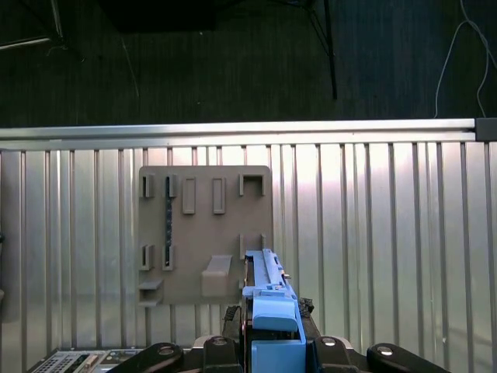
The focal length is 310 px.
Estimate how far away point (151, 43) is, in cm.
132.0
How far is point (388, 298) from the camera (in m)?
0.491
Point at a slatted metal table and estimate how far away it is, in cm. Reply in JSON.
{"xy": [373, 217], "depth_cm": 49.4}
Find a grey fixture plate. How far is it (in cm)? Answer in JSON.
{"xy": [203, 225], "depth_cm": 48.0}
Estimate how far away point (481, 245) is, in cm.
49.4
